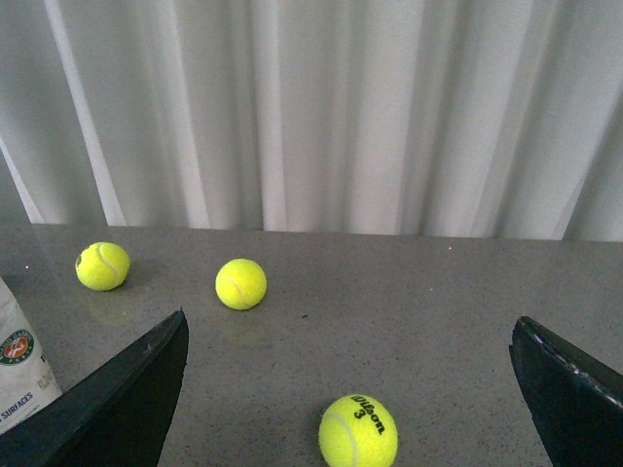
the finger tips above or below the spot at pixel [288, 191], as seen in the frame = Below.
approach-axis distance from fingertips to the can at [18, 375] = 13.4 centimetres.
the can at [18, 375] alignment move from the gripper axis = Left 24.2 centimetres, down 17.8 centimetres.
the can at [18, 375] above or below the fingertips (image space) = Below.
